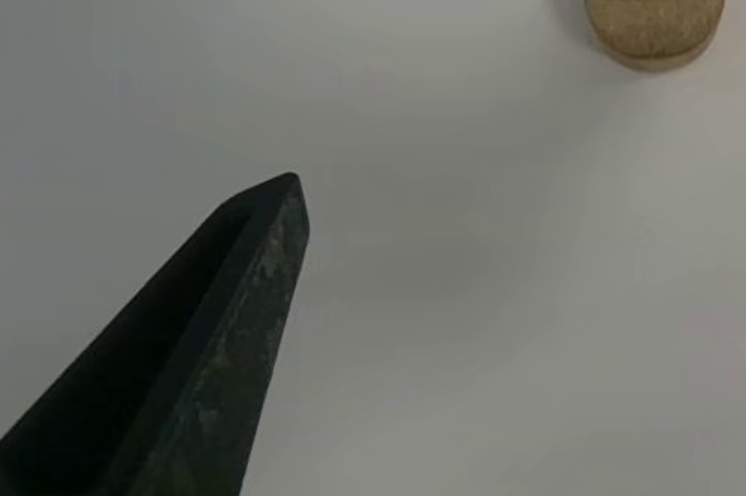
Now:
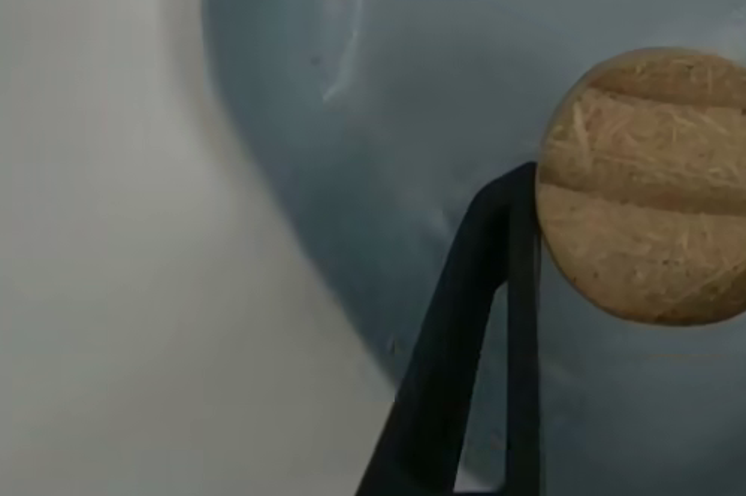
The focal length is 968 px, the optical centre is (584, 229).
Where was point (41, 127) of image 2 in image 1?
out of view
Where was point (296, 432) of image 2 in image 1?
out of view
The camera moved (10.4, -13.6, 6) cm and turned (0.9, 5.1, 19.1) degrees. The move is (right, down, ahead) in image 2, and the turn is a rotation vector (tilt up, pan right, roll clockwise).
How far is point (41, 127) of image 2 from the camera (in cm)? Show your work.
Same point in image 1: out of view, so can't triangulate
Estimated depth ≈ 18.0 cm
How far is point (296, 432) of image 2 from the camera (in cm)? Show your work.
Same point in image 1: out of view, so can't triangulate
Estimated depth ≈ 18.0 cm
